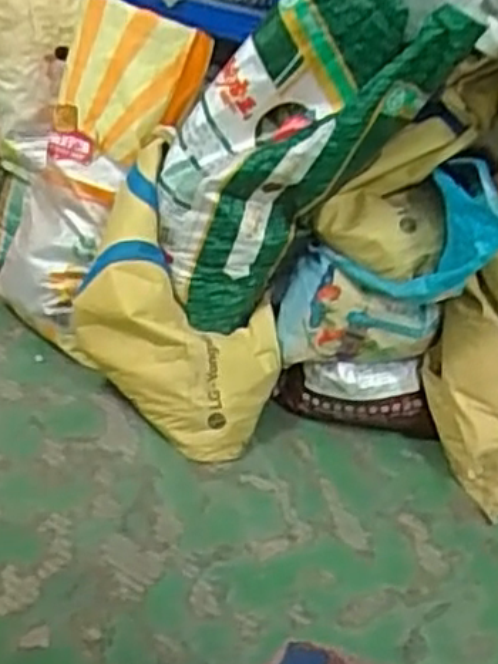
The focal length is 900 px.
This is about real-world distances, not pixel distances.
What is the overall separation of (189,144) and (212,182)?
0.081 meters

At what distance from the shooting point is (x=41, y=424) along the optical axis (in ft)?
5.024

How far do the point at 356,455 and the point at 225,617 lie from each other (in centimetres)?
42.3

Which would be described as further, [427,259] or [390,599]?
[427,259]

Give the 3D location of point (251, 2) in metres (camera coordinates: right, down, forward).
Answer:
(0.002, -0.616, 1.763)

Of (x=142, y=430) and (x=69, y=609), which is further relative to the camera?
(x=142, y=430)

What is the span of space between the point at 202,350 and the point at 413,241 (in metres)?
0.381

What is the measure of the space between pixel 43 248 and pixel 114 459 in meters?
0.462

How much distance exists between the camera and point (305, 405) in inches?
63.14

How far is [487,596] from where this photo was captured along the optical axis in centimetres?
134.4

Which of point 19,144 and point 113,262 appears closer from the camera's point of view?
point 113,262

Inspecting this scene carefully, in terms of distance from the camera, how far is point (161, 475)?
1469 mm

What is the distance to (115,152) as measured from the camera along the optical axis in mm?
1596

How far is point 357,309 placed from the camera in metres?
1.496

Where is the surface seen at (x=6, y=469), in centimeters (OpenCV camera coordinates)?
(-39.5, 22.4, 143.5)

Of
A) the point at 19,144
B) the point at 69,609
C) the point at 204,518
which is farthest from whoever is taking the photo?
the point at 19,144

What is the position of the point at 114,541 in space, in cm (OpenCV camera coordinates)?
(-20.5, 31.9, 134.6)

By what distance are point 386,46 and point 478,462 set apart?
0.669m

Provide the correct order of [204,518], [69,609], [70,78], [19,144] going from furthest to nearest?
1. [19,144]
2. [70,78]
3. [204,518]
4. [69,609]

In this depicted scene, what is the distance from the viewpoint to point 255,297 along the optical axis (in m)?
1.559

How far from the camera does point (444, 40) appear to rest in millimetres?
1297

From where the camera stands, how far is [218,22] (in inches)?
70.59

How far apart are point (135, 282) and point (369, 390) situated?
1.459 feet
